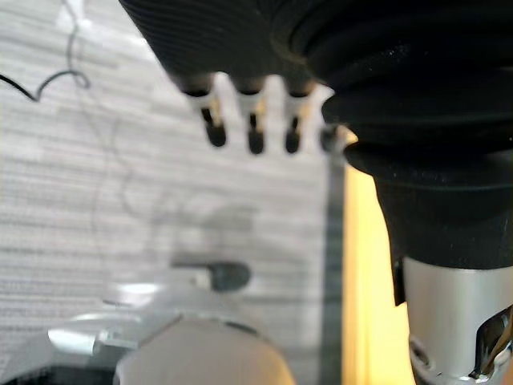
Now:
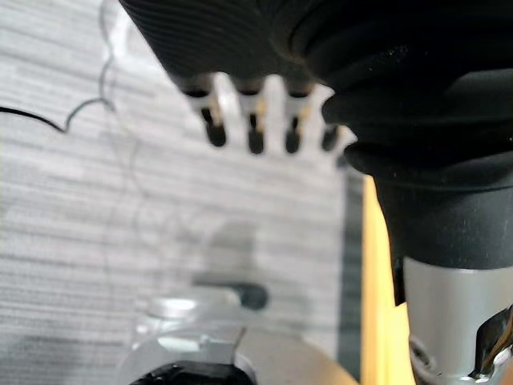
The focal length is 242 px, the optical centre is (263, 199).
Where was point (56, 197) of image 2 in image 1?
[24, 179]
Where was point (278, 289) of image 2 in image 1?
[261, 266]
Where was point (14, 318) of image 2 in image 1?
out of view
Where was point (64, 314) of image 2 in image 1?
[43, 298]
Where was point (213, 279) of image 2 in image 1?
[195, 258]
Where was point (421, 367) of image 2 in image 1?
on the gripper
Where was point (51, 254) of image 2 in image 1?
[24, 238]
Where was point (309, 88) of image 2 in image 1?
on the gripper
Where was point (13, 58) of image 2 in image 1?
out of view
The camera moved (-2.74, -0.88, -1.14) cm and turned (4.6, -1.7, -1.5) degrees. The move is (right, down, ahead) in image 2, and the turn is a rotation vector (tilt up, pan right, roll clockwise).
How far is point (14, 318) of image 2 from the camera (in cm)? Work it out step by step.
In image 1: out of view, so can't triangulate
Depth ≈ 45.2 cm
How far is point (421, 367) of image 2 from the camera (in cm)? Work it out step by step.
In image 1: it moves with the camera, so can't triangulate
Depth ≈ 9.2 cm
